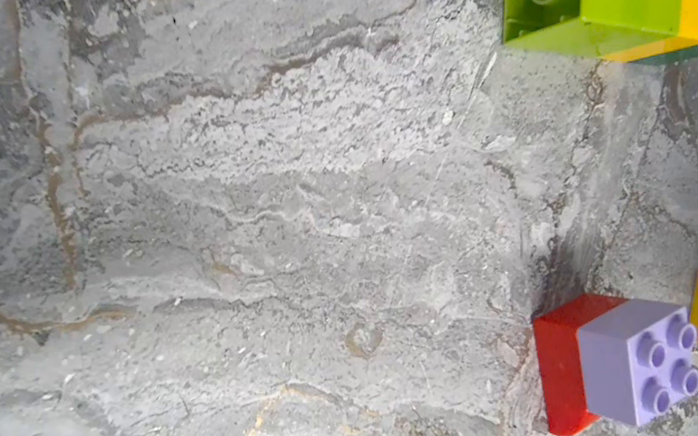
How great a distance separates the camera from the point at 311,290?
7.19 inches

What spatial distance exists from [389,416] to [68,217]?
0.124 m

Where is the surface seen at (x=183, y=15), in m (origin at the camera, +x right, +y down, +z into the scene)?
(-0.047, -0.052, 0.161)

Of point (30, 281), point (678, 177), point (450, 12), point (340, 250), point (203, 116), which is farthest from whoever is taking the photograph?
point (678, 177)

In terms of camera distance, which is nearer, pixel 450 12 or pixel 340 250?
pixel 340 250

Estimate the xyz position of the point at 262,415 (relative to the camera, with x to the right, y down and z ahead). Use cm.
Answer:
(-2.8, 5.8, 17.3)

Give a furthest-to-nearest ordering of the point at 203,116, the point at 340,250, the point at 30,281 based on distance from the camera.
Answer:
1. the point at 340,250
2. the point at 203,116
3. the point at 30,281

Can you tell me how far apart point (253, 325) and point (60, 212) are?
0.064 m

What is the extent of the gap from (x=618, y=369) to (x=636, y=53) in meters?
0.112

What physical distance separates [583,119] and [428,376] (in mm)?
115

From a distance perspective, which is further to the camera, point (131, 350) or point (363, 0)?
point (363, 0)

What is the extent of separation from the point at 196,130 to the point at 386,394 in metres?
0.105

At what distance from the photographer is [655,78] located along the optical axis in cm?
27.2

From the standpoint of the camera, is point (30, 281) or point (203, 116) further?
point (203, 116)

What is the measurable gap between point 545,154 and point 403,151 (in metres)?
0.067

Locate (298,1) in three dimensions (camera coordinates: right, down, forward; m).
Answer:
(-0.017, -0.060, 0.180)

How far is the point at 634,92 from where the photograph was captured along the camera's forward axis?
266mm

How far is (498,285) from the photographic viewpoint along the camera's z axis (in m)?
0.226

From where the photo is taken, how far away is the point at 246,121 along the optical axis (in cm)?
17.1

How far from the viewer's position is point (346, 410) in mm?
190

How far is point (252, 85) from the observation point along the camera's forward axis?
0.564 ft

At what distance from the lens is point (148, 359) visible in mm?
153

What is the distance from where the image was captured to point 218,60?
0.545ft
